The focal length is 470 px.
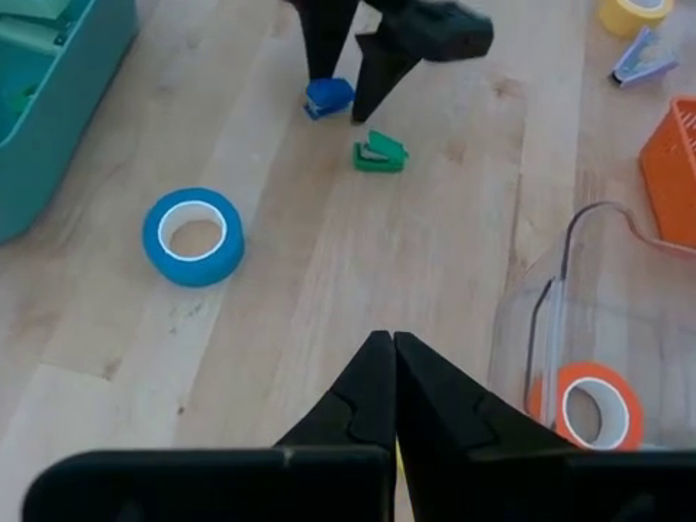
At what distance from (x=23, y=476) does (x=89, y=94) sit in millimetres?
245

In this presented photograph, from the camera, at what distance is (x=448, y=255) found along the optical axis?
0.342 meters

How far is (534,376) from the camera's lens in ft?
1.040

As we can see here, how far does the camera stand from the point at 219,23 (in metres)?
0.396

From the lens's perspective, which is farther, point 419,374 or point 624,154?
point 624,154

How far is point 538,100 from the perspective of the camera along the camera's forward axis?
407 millimetres

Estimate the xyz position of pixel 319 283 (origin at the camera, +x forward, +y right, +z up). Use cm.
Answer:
(32.2, -1.9, -1.5)

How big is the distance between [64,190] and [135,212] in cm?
5.2

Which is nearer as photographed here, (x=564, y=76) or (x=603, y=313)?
(x=603, y=313)

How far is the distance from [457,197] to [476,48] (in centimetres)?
11.9

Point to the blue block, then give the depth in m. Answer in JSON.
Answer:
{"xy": [329, 99], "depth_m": 0.358}

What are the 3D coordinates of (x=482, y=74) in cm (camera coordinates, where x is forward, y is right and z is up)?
(41.0, 11.7, 16.3)

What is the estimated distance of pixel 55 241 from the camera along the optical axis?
310 millimetres

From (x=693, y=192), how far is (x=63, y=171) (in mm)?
438

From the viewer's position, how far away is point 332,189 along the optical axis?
0.351 m

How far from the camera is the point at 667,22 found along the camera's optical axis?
1.531 ft

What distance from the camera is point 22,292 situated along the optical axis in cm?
29.6
